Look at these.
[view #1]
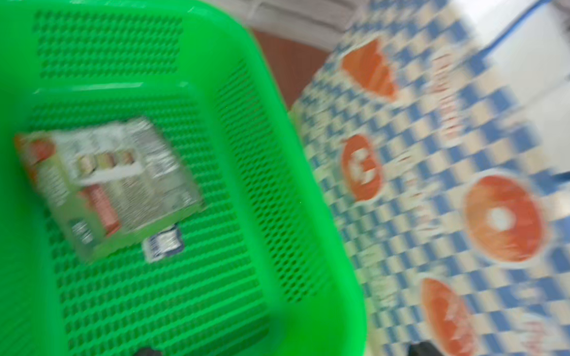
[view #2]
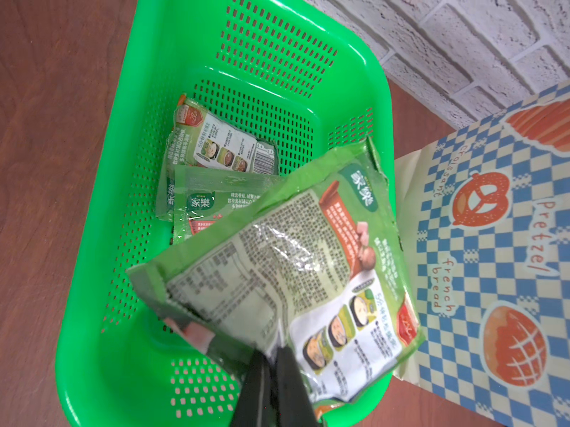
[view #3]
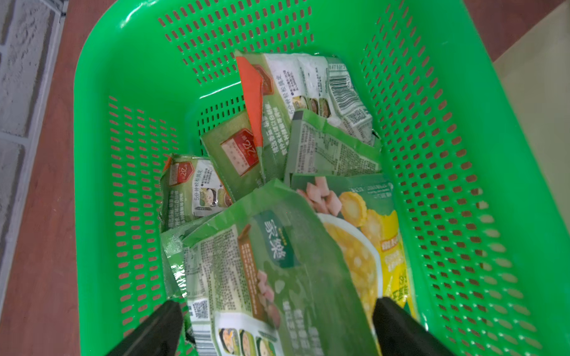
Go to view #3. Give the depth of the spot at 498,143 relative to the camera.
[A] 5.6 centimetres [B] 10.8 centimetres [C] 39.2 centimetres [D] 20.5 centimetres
B

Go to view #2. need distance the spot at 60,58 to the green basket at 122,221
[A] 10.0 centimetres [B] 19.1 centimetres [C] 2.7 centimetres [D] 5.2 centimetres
B

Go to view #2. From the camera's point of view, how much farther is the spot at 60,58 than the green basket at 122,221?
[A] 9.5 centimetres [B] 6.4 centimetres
B

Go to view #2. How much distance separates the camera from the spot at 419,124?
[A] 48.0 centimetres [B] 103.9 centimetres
A

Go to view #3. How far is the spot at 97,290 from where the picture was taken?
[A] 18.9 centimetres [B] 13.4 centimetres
B

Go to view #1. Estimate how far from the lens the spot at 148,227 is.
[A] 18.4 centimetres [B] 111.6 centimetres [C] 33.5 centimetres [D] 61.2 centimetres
C

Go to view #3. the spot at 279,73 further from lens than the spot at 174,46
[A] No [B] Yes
A

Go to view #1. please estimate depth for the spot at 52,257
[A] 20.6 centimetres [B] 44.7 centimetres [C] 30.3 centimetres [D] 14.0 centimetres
C

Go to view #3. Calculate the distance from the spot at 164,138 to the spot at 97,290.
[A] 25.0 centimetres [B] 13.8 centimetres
B

